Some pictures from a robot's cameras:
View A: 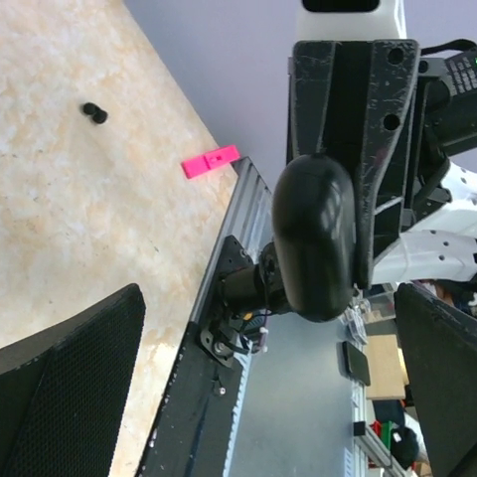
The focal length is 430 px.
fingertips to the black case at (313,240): 0.028 m
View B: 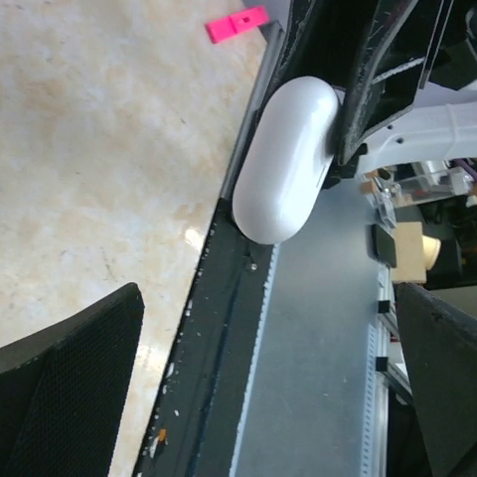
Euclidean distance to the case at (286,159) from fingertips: 0.048 m
